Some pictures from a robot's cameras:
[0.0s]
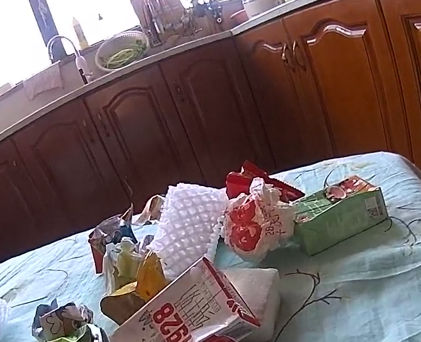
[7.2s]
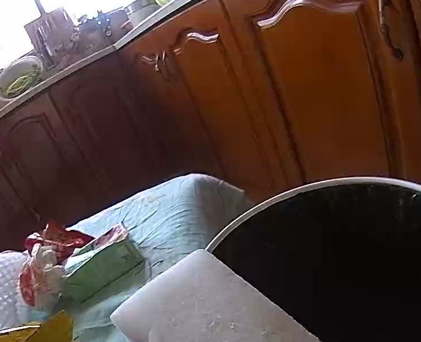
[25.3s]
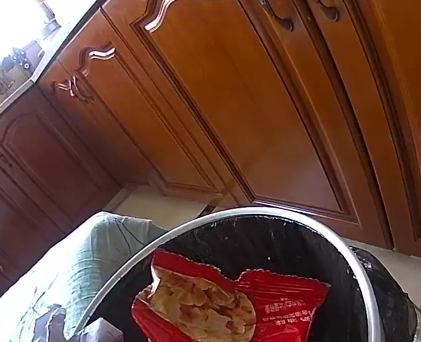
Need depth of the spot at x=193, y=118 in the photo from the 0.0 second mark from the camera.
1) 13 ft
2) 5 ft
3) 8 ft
2)

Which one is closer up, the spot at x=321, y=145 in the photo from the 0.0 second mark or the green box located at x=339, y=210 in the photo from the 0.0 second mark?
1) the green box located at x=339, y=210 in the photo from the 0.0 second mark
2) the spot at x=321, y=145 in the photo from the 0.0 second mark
1)

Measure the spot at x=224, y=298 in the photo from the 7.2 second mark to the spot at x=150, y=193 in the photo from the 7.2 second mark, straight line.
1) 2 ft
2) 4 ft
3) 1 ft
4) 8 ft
3)

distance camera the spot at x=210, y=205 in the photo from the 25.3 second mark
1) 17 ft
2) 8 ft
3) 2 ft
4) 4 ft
4)

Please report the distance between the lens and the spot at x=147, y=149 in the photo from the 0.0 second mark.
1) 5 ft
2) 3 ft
1)

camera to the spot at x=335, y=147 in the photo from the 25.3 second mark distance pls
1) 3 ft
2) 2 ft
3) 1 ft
2)

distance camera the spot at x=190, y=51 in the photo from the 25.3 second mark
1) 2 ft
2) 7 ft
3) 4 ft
1)

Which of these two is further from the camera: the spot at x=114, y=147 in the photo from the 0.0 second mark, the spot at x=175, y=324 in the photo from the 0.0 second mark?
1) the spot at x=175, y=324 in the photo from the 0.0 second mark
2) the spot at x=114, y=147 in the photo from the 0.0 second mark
2)

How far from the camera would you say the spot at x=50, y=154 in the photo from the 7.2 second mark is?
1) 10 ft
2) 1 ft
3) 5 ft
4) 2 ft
3)

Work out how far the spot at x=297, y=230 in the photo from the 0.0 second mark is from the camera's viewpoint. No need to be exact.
1 ft.

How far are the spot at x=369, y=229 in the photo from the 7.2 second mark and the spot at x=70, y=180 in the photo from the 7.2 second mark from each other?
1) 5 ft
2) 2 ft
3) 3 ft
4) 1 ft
1)

